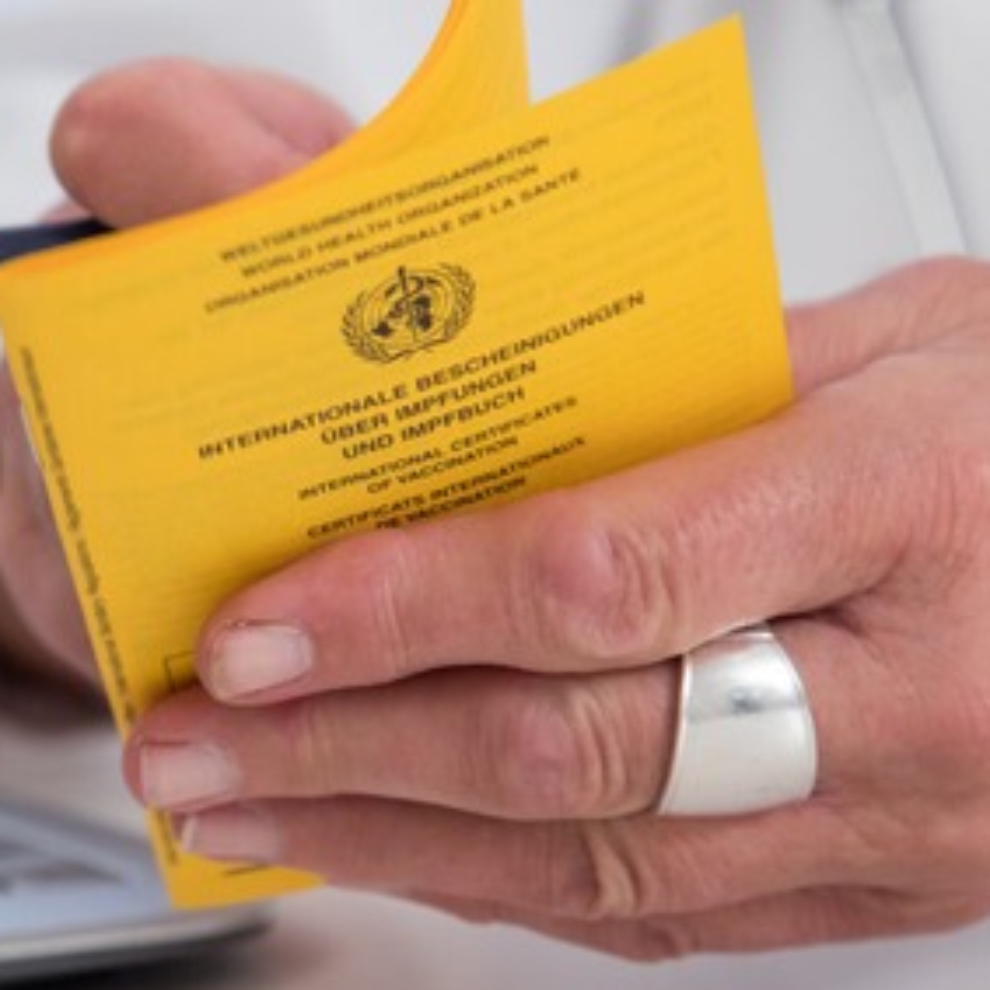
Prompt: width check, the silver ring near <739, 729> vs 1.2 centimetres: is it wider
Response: yes

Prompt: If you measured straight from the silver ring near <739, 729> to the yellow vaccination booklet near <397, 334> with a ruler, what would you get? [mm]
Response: 75 millimetres

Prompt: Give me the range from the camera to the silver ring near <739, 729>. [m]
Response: 0.495 metres

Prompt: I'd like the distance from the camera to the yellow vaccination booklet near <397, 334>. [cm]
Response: 46.0 centimetres

